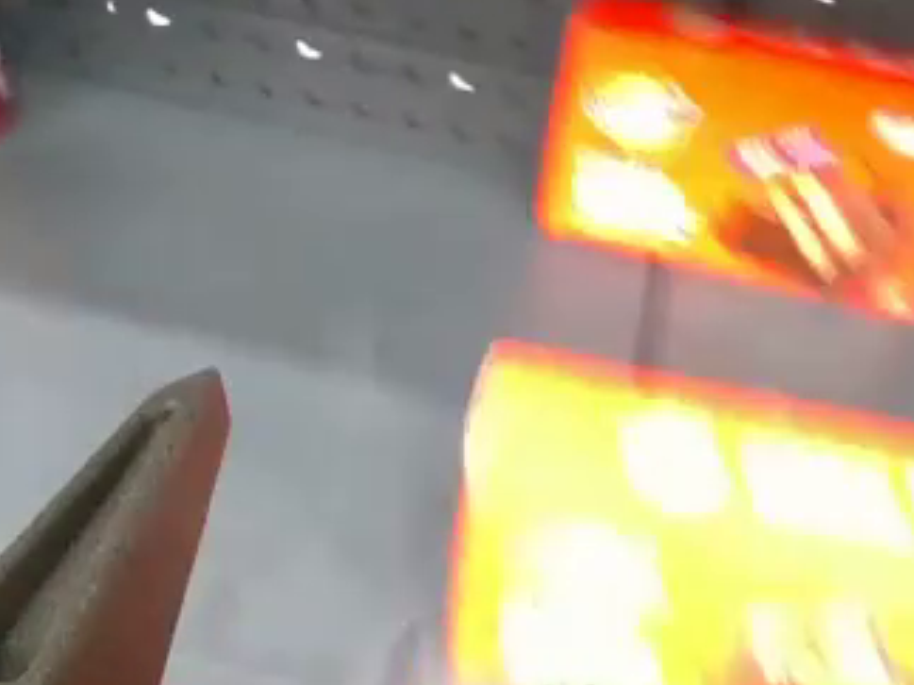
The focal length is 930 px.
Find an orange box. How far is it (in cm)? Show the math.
Location: (793, 162)
Opposite edges: (753, 280), (810, 40)
Apparent size = sqrt((810 - 753)^2 + (280 - 40)^2) = 247 px
True size ≈ 10.9 cm
Depth = focal length * true size / apparent size = 930 * 10.9 / 247 = 41.0 cm
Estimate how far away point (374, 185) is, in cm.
45.5
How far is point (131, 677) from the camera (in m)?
0.093
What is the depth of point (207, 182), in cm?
44.0
